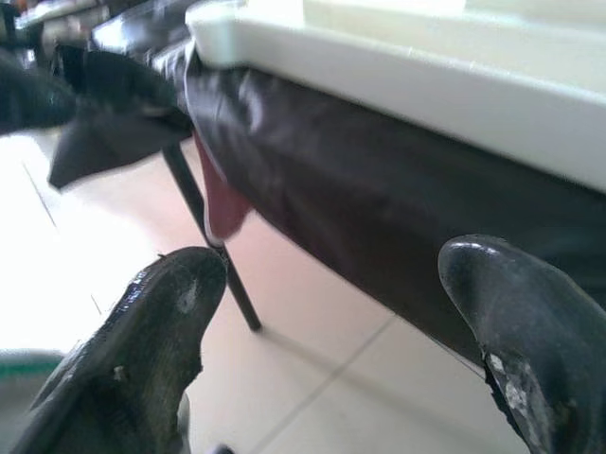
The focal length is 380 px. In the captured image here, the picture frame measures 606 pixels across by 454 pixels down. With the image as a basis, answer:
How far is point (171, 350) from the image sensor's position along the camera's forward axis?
0.072 meters

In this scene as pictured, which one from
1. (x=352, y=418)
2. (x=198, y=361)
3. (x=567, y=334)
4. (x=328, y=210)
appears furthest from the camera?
(x=352, y=418)

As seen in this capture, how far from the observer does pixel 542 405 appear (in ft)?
0.212

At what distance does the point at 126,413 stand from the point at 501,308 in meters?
0.071

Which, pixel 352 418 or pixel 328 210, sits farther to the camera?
pixel 352 418

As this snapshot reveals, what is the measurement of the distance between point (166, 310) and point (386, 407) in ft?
2.977

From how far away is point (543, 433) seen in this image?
0.065 metres

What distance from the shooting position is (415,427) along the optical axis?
82.6 centimetres

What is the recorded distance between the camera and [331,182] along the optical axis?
244 millimetres

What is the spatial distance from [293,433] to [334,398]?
119mm

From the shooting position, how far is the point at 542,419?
65mm

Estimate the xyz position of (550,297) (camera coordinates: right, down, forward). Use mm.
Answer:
(44, 13, 68)

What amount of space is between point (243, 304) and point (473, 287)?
2.715ft

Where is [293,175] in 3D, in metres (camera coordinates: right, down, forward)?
(-0.007, -0.032, 0.263)

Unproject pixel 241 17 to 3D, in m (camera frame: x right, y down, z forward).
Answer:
(-0.042, -0.142, 0.265)

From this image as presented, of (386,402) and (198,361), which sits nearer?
(198,361)

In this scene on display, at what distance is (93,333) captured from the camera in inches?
2.60

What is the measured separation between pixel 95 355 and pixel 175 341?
1.6 cm

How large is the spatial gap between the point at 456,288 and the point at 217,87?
0.866 feet

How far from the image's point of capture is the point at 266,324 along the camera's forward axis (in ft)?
3.378

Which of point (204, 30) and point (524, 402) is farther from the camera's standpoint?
point (204, 30)

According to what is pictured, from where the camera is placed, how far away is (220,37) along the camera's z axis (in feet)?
0.900

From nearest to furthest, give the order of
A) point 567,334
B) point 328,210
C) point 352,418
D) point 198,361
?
point 567,334 < point 198,361 < point 328,210 < point 352,418
